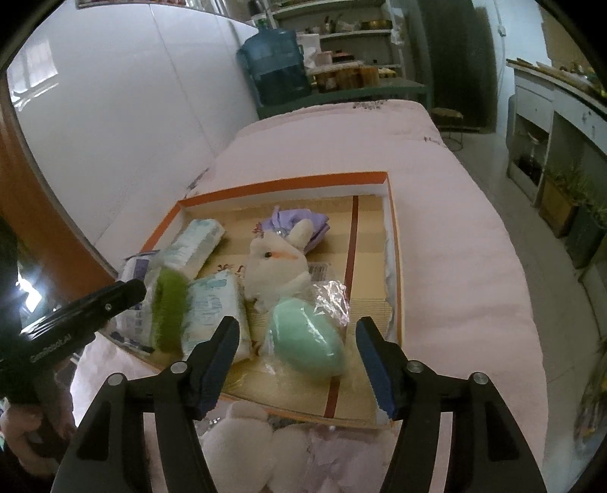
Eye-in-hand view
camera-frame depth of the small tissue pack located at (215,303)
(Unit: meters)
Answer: 0.17
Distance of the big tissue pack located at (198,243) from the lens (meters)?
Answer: 0.23
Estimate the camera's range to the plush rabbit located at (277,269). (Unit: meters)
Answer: 0.16
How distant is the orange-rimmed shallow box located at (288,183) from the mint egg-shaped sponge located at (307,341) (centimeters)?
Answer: 19
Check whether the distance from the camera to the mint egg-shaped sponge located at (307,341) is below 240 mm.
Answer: yep
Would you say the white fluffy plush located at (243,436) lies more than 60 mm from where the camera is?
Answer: yep
